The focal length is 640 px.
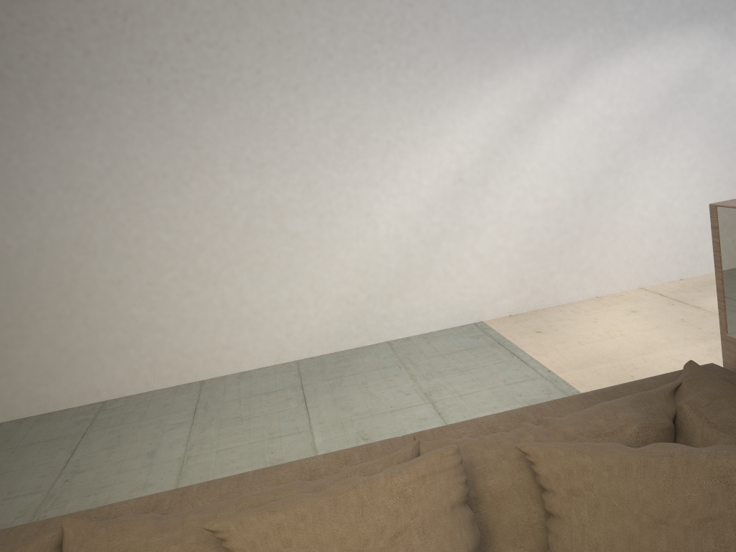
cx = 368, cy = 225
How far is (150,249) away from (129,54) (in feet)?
3.71

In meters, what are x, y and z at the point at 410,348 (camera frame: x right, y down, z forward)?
(0.26, 0.75, 3.88)

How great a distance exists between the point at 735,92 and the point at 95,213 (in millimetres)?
4229

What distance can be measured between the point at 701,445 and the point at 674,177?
3504 mm

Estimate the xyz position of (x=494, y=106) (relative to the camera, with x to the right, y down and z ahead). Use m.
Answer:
(0.81, -0.76, 4.05)

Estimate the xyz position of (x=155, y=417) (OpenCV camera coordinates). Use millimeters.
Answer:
(-1150, 1035, 3439)

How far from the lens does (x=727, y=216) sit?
1.48 m

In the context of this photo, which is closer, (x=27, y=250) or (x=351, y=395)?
(x=351, y=395)

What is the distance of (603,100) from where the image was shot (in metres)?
4.17

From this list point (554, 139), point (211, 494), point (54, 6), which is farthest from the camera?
point (554, 139)

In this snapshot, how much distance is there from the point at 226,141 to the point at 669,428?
3041mm

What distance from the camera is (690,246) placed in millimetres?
4398

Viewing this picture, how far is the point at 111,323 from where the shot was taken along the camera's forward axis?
12.4 ft

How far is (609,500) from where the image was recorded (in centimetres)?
106

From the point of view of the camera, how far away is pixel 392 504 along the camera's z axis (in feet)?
3.57

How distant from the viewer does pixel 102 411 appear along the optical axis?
365cm

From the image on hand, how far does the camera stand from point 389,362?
146 inches

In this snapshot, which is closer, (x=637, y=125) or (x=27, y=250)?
(x=27, y=250)

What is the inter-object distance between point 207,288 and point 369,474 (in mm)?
2814

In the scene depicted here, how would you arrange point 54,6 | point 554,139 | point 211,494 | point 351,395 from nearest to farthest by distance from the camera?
1. point 211,494
2. point 351,395
3. point 54,6
4. point 554,139

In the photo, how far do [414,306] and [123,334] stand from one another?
5.87 ft

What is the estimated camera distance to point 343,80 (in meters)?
3.87

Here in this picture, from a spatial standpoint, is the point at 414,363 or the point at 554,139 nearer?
the point at 414,363
